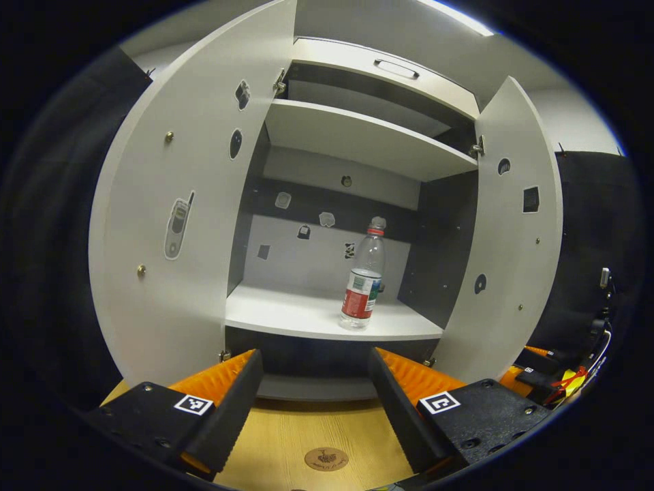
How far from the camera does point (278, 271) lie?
1.991 ft

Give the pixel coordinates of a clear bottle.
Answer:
(362, 281)

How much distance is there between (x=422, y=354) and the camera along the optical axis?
434 millimetres

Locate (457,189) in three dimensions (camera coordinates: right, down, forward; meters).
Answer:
(0.336, -0.162, 0.471)

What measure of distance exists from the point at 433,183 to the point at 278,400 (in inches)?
32.62

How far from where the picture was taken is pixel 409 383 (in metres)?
0.087

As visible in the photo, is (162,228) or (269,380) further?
(269,380)

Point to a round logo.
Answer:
[326,458]

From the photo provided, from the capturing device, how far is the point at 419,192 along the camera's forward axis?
2.156 feet

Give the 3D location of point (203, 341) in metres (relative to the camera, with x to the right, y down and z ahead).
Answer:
(-0.153, 0.137, 0.215)

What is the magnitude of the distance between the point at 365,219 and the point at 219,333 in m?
0.512

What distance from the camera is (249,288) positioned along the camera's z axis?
20.52 inches

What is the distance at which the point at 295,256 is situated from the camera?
0.611 meters

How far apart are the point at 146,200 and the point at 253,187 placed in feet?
1.337

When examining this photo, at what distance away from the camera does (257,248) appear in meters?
0.592

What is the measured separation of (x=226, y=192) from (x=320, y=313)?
33.8cm

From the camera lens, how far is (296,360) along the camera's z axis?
0.490 m

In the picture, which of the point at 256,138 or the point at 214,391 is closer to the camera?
the point at 214,391

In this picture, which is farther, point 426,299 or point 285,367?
point 426,299
